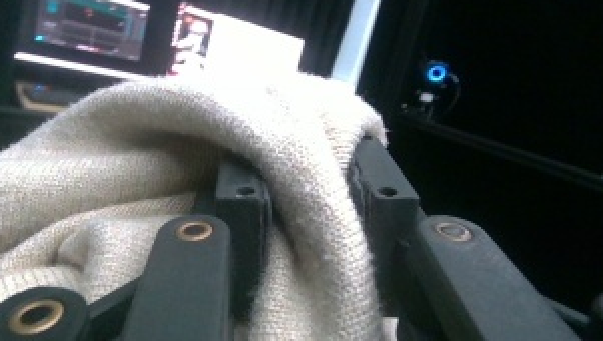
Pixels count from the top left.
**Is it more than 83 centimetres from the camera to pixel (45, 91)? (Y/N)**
Y

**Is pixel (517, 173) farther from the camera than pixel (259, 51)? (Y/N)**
N

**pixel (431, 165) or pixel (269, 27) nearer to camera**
Pixel (431, 165)

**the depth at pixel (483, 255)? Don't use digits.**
Seven centimetres

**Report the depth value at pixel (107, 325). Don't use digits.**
Seven centimetres

